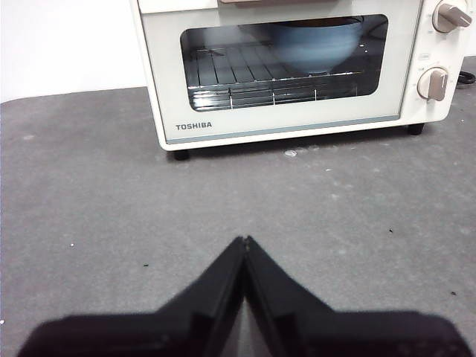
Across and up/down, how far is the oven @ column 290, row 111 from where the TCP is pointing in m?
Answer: 0.054 m right and 0.007 m up, then it's aligned.
